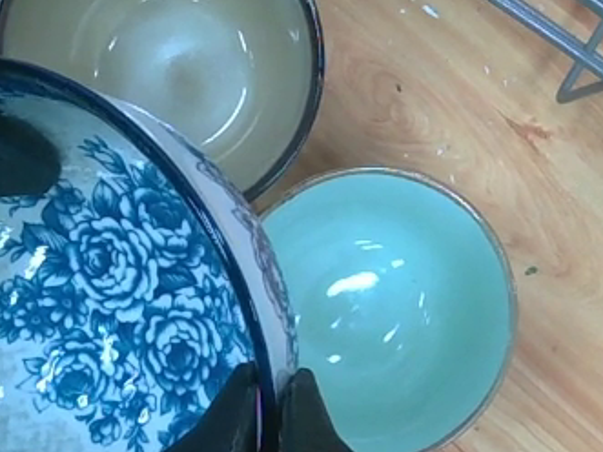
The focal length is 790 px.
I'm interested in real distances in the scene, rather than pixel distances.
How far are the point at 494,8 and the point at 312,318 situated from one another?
172 millimetres

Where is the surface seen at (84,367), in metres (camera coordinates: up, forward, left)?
(-0.036, 0.198, 0.055)

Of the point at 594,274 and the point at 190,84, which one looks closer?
the point at 190,84

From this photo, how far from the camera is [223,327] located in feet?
0.59

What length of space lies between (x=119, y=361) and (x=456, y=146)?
227 millimetres

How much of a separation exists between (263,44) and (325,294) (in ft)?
0.36

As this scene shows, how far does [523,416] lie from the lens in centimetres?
37.8

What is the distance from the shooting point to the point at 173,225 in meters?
0.18

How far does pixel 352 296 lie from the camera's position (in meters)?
0.34

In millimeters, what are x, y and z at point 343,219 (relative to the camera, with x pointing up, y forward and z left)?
(2, 326, -17)

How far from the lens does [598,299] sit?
1.254 ft

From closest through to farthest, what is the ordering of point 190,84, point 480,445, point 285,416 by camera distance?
point 285,416 → point 190,84 → point 480,445

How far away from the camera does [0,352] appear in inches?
7.71

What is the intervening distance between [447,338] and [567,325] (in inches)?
3.32

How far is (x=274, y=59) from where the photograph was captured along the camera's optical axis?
28.7 cm

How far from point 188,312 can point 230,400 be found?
0.07m

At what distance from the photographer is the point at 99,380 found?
0.647ft

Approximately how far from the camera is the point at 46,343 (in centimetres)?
19.8

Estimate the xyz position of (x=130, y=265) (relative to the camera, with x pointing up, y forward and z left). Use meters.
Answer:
(-0.010, 0.190, 0.041)

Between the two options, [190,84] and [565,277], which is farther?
[565,277]

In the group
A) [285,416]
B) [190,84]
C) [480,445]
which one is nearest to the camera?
[285,416]
